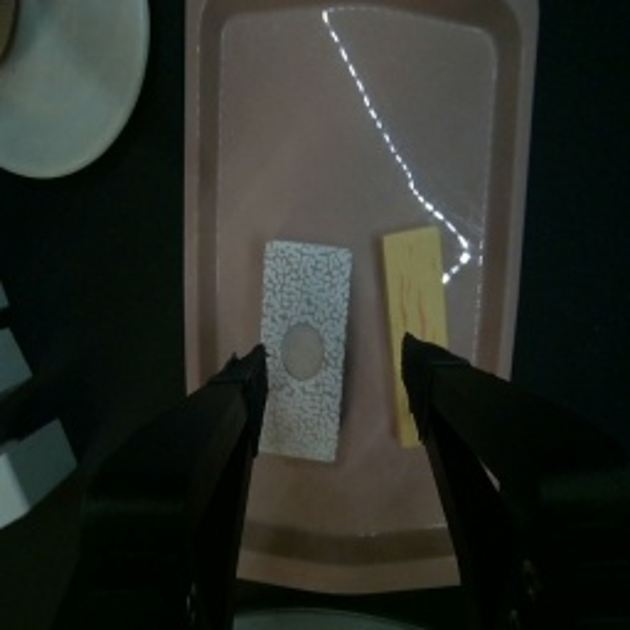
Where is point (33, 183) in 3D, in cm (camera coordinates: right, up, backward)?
(-13.5, 4.6, -18.2)

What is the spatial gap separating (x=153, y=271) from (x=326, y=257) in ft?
0.278

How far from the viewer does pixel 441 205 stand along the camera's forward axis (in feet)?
0.593

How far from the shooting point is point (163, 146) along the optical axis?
180mm

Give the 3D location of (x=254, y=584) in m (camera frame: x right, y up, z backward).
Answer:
(-0.032, -0.103, -0.194)

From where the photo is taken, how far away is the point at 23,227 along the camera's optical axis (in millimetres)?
183

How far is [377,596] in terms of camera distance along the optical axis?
19.5 centimetres

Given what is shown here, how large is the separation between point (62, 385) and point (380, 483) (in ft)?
0.526

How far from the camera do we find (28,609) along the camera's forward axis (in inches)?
7.74

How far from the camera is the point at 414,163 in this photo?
0.589 ft

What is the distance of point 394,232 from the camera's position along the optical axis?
18.2 centimetres

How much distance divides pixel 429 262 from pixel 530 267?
5.2 centimetres

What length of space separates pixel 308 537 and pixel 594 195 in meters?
0.185

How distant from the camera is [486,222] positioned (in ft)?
0.596

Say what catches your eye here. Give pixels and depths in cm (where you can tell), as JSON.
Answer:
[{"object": "yellow block", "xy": [417, 333]}, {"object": "egg block", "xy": [306, 385], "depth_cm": 16.6}, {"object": "pink tray", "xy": [296, 99], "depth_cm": 17.7}]
